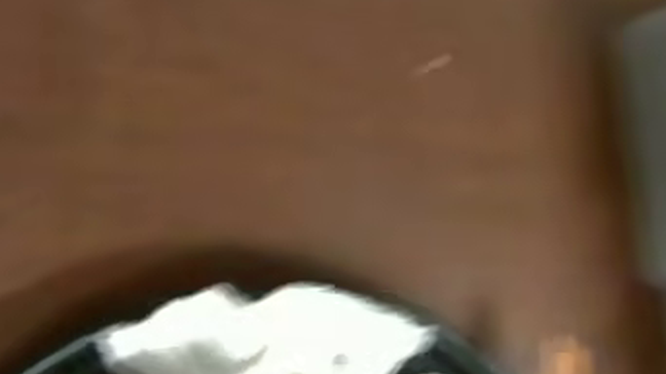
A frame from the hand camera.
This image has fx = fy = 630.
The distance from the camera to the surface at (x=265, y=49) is 12.5 inches.
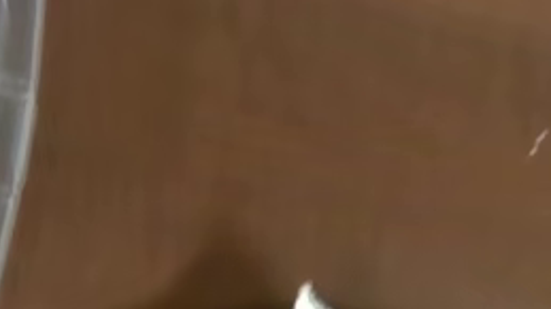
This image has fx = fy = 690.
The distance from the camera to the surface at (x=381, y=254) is 13.1 inches.
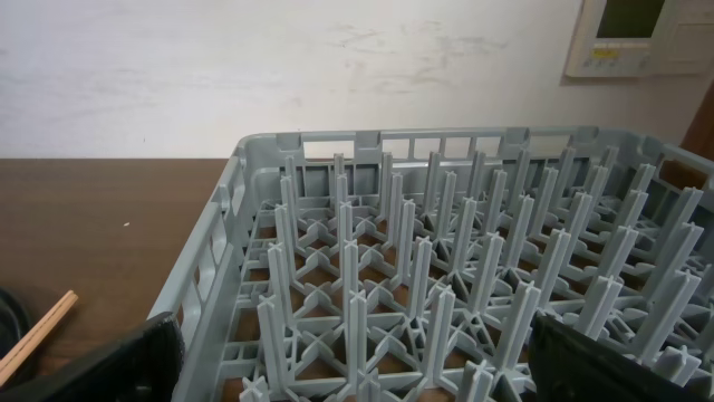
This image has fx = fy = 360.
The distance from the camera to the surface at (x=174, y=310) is 7.8 inches.
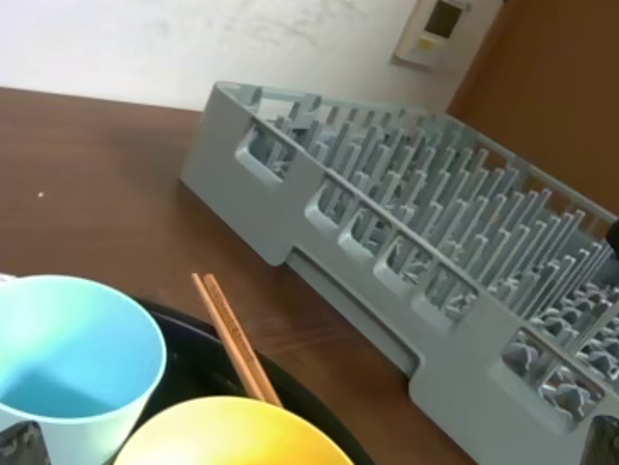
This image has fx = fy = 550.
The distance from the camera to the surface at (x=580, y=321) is 23.0 inches.
